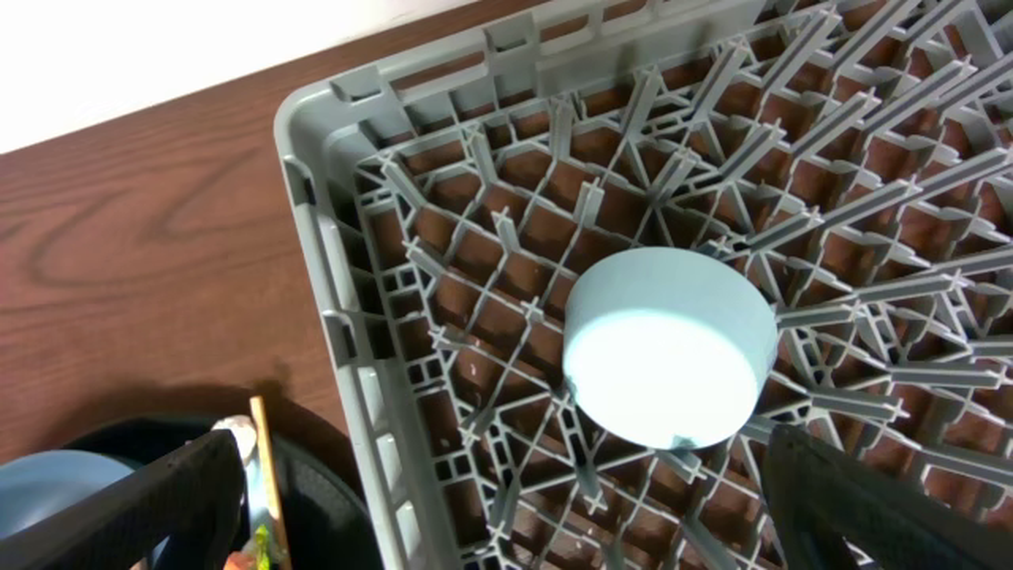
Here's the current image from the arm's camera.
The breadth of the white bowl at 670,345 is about 11 centimeters.
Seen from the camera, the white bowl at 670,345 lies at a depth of 25 centimeters.
